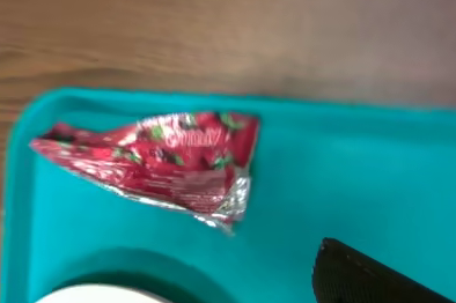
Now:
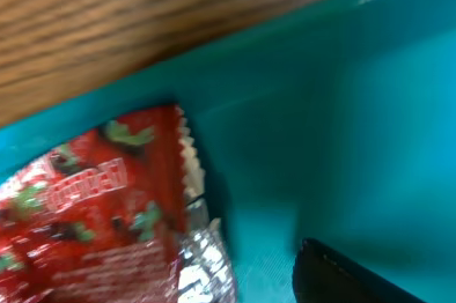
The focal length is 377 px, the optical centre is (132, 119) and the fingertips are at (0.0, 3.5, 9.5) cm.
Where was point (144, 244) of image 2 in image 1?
[215, 171]
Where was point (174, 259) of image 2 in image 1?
[228, 183]
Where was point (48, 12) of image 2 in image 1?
[208, 51]
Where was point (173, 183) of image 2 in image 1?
[243, 150]
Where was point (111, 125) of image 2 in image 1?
[224, 114]
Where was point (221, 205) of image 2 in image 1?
[253, 175]
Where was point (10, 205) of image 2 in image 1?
[148, 130]
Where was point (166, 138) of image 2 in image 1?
[249, 130]
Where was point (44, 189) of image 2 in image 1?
[168, 131]
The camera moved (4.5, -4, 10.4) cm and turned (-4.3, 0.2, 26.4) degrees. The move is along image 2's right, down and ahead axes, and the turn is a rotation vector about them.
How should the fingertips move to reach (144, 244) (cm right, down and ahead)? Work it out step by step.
Match in image 1: (215, 171)
Lens distortion: small
Corrected for the turn = (215, 171) rotated by (4.3, -0.2, -26.4) degrees = (221, 102)
Disparity in y = 102 - 244 = -142 px
Pixels from centre = 102 - 119 = -17 px
Depth = (focal length * move down - pixels from centre * move ahead) / disparity = (377 * (-4) - (-17) * 10.4) / (-142) = (-1508 - (-176.8)) / (-142) = -1331.2 / (-142) = 9.4 cm
Right of the camera = (x - centre x) * depth / focal length = (144 - 132) * 9.4 / 377 = 0.3 cm
Down from the camera = (y - centre y) * depth / focal length = (244 - 119) * 9.4 / 377 = 3.1 cm
From the fingertips = (right, down, depth) - fingertips = (0.3, 3.1, 9.4) - (0.0, 3.5, 9.5) = (0.3, -0.4, -0.1) cm
Between the fingers? yes
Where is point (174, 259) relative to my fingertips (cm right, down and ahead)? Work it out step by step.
Match in image 1: (228, 183)
Lens distortion: small
Corrected for the turn = (228, 183) rotated by (4.3, -0.2, -26.4) degrees = (238, 107)
Disparity in y = 107 - 259 = -152 px
Pixels from centre = 107 - 119 = -12 px
Depth = (focal length * move down - pixels from centre * move ahead) / disparity = (377 * (-4) - (-12) * 10.4) / (-152) = (-1508 - (-124.8)) / (-152) = -1383.2 / (-152) = 9.1 cm
Right of the camera = (x - centre x) * depth / focal length = (174 - 132) * 9.1 / 377 = 1.0 cm
Down from the camera = (y - centre y) * depth / focal length = (259 - 119) * 9.1 / 377 = 3.4 cm
From the fingertips = (right, down, depth) - fingertips = (1.0, 3.4, 9.1) - (0.0, 3.5, 9.5) = (1.0, -0.1, -0.4) cm
Between the fingers? yes
